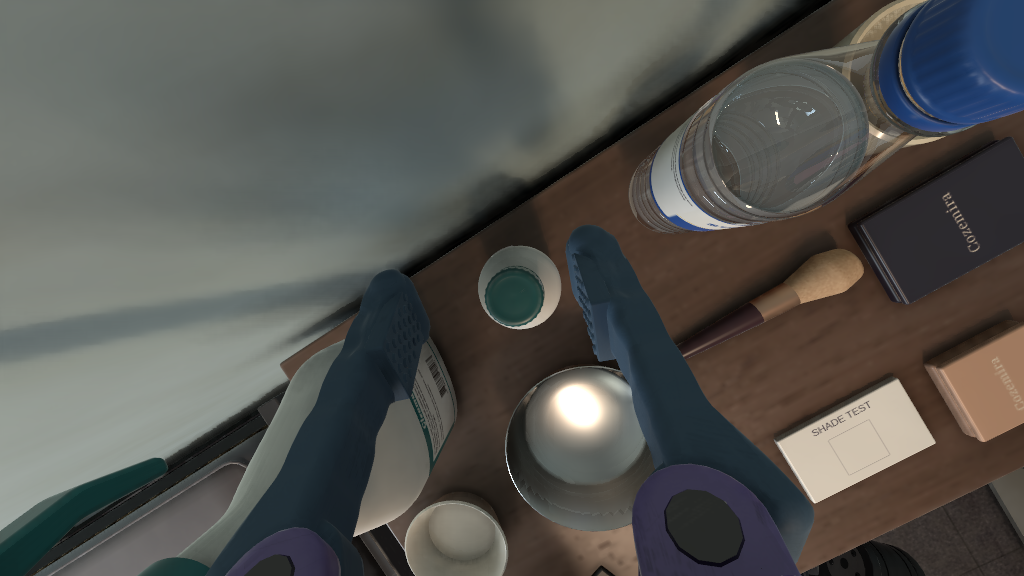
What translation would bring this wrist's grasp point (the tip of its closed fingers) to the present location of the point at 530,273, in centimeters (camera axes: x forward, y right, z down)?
(3.1, 1.5, -0.5)

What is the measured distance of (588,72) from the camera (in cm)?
15.9

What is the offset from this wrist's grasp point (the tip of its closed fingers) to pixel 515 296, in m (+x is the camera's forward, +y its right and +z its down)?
(0.031, 0.008, 0.005)

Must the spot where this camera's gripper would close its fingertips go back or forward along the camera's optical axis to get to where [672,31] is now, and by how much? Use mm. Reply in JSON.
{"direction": "forward", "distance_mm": 37}

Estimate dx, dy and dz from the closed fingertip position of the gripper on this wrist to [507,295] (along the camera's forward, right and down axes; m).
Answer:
(0.031, 0.004, 0.004)

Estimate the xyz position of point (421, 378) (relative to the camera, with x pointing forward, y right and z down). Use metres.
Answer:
(0.254, -0.061, 0.061)

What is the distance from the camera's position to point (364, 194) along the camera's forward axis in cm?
13.9

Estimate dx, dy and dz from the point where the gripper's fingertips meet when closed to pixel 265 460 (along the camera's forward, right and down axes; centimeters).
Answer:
(1.6, -9.3, 7.1)

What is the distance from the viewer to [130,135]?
6.3cm

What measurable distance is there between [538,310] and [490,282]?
0.025m

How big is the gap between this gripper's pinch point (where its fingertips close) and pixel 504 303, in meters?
0.032

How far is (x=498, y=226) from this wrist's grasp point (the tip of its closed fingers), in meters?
0.171

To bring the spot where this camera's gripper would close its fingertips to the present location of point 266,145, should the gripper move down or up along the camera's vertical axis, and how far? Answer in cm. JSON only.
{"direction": "up", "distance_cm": 3.1}

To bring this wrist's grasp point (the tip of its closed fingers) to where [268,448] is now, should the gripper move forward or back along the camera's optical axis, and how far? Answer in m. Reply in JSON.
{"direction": "forward", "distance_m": 0.021}

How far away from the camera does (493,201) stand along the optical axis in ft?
0.965

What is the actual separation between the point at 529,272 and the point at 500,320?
0.082 feet

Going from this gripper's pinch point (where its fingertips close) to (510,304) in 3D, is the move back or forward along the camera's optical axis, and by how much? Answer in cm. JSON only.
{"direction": "forward", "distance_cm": 3.1}

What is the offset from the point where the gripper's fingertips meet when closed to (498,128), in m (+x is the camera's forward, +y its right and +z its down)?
(0.022, 0.001, -0.066)

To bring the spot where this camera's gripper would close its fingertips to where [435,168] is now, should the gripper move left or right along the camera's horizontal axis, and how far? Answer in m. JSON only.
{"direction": "left", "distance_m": 0.026}

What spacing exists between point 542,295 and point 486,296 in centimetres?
2.5
